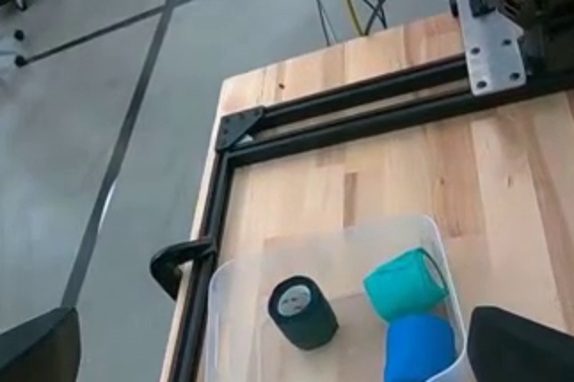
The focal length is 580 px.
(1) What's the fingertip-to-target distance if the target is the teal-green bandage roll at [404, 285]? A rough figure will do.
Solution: 37 cm
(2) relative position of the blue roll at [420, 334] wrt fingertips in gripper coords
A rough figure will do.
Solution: right: 14 cm; down: 17 cm; forward: 28 cm
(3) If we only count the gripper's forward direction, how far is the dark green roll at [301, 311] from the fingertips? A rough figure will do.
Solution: 32 cm
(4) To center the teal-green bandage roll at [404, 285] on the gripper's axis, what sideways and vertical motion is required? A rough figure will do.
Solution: right: 13 cm; down: 14 cm
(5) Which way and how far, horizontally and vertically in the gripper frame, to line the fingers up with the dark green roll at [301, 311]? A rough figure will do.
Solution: right: 5 cm; down: 17 cm
